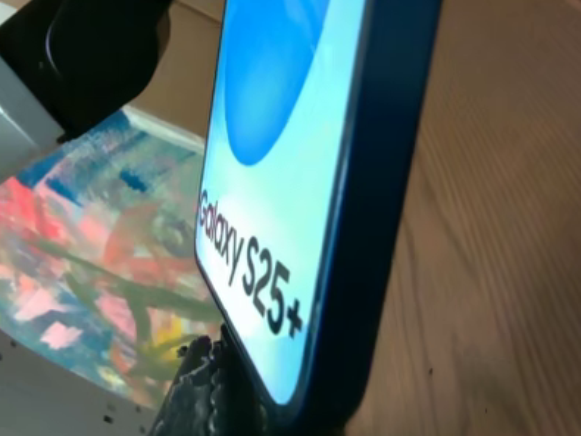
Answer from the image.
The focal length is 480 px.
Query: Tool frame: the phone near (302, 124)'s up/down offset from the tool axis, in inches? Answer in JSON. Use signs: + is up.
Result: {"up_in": 2.1}
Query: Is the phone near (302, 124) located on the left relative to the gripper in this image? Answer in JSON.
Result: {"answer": false}
